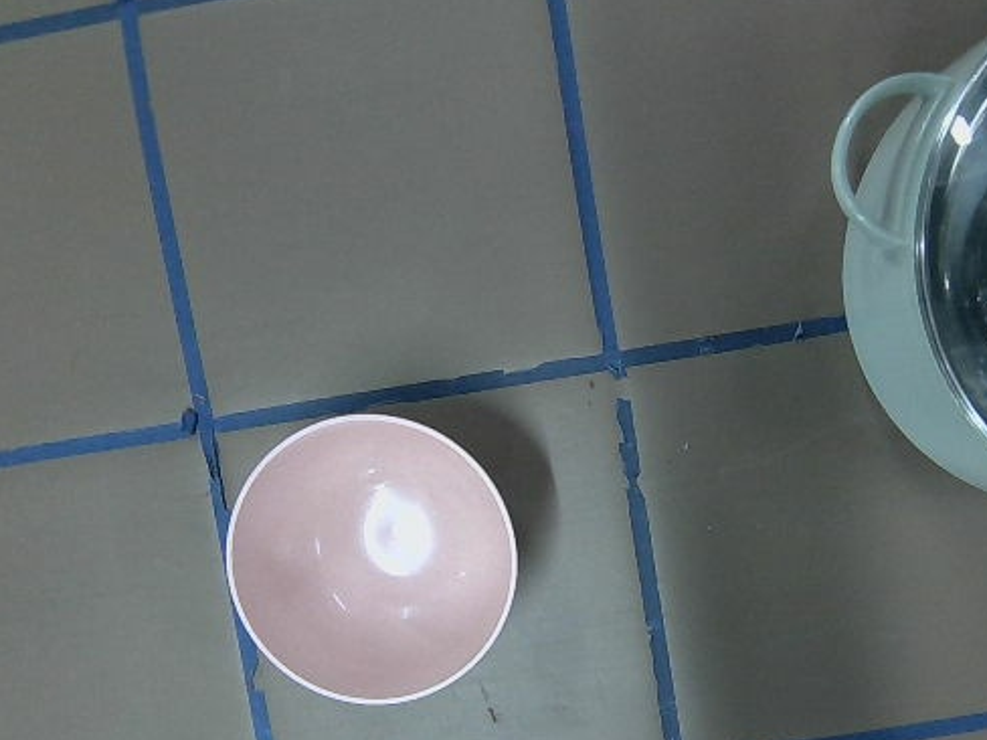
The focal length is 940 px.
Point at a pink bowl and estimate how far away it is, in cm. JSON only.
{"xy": [371, 548], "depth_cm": 53.7}
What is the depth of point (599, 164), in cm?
52.0
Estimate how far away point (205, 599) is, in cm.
55.2
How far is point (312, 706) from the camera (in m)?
0.56
